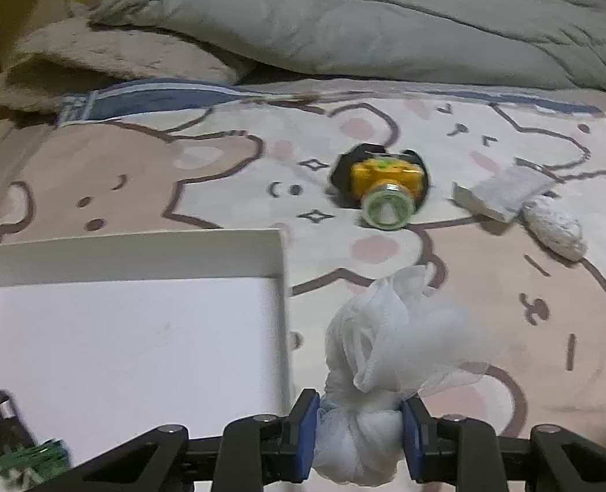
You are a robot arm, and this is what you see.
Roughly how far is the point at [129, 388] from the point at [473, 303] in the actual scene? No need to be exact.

11 inches.

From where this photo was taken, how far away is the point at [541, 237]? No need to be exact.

15 inches.

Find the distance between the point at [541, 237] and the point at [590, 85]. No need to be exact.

26 inches.

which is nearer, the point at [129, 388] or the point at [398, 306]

The point at [398, 306].

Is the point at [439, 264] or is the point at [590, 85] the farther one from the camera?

The point at [590, 85].

